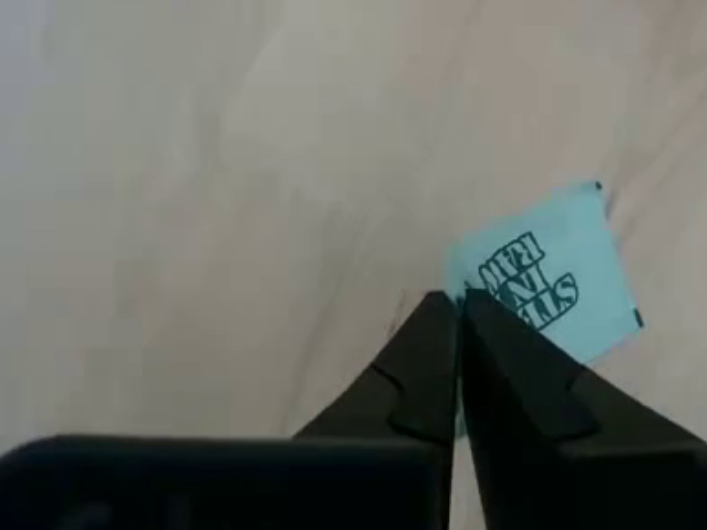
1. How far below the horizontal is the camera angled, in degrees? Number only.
83
